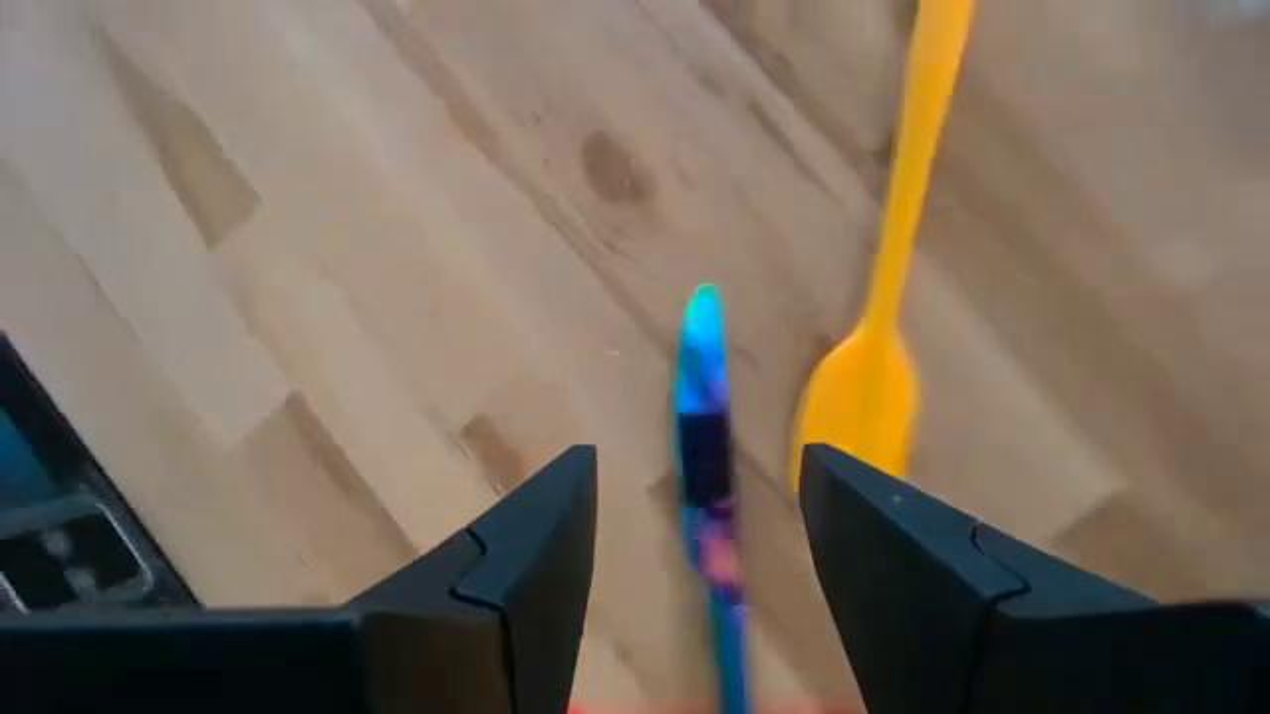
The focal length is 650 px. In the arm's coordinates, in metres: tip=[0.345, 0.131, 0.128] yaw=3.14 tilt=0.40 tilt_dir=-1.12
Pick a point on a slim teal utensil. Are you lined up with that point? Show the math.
Slim teal utensil: at (707, 461)
Going straight down, the gripper lands at: (742, 407)
Offset right in the image ≈ -0.013 m
Offset up in the image ≈ -0.020 m
Image right, in the arm's axes = (cos(yaw), sin(yaw)) = (cos(3.14), sin(3.14)) = (-1.000, 0.002)
Image up, in the arm's axes = (-sin(yaw), cos(yaw)) = (-0.002, -1.000)
Move = offset right × image right + offset up × image up = -0.013 × (-1.000, 0.002) + (-0.020) × (-0.002, -1.000) = (0.013, 0.020) m
New position = tip + move = (0.345, 0.131) + (0.013, 0.020) = (0.358, 0.151) m
Distance to move = √(0.013² + 0.020²) = 0.024 m
Lined up (within 0.02 m)? 0.024 ≥ 0.02, so no
